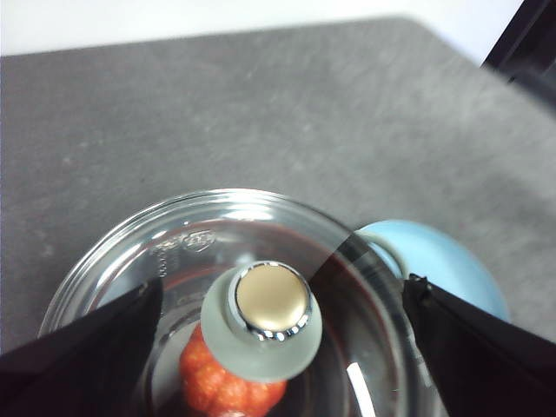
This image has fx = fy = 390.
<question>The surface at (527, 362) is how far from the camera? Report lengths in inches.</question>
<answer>approximately 3.1 inches</answer>
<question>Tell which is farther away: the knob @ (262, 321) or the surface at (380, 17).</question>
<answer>the surface at (380, 17)</answer>
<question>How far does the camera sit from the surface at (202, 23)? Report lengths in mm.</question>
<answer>approximately 699 millimeters</answer>
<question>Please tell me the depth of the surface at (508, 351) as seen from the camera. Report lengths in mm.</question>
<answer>approximately 82 millimeters</answer>
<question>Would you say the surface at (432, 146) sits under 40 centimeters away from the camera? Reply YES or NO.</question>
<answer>NO</answer>
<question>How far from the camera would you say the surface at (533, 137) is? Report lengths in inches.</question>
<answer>approximately 29.4 inches</answer>
